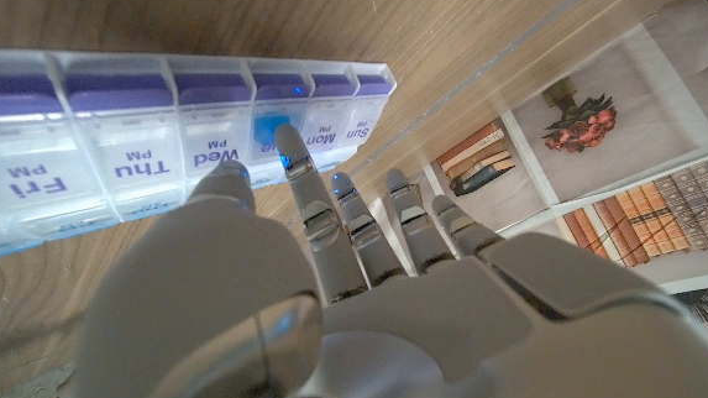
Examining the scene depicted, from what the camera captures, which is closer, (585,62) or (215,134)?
(215,134)

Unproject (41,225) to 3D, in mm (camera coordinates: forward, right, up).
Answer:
(125, -138, -11)

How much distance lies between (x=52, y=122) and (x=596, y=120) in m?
0.59

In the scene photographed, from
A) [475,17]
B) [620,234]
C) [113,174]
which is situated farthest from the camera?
[620,234]

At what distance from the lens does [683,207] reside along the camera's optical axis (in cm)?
37.9

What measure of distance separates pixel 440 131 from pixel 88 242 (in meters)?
0.40

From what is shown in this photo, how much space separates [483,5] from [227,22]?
163mm

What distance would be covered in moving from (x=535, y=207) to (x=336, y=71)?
0.47 m

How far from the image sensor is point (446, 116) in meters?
0.35

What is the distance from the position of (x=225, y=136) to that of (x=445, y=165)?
1.638ft

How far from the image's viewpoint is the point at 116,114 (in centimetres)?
10.4

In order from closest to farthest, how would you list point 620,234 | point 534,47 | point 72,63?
point 72,63 → point 534,47 → point 620,234

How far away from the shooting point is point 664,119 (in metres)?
0.38

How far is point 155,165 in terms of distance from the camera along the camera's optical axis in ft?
0.42

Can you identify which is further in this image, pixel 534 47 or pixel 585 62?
pixel 585 62

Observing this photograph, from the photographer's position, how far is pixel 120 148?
11.4cm

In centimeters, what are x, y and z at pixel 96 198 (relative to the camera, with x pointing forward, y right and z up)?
(12.6, -11.5, 0.0)

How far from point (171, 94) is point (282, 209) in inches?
10.40

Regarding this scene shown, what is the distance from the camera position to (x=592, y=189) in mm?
437

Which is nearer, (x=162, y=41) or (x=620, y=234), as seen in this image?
(x=162, y=41)

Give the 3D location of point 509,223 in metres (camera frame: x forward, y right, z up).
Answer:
(0.514, 0.296, -0.043)

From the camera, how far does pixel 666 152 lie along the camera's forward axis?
0.38 meters

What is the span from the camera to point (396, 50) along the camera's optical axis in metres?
0.18
